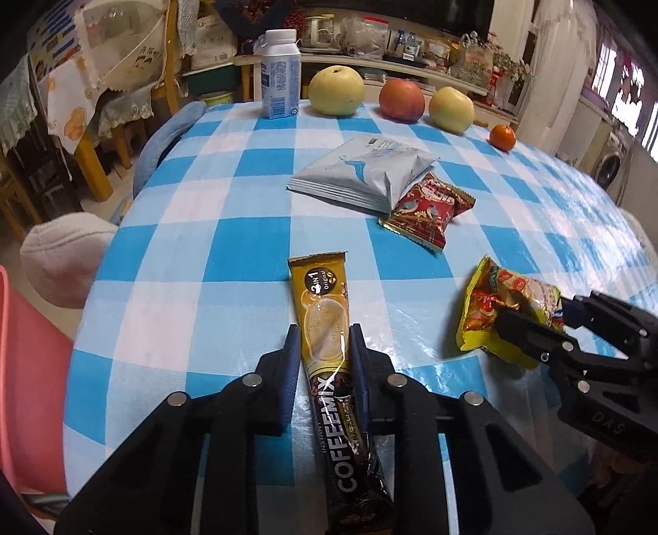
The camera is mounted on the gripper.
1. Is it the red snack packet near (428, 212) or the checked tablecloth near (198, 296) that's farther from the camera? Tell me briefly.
The red snack packet is the farther one.
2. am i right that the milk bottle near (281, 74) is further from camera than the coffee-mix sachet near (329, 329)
Yes
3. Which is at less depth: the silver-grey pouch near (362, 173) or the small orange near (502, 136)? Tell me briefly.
The silver-grey pouch is closer.
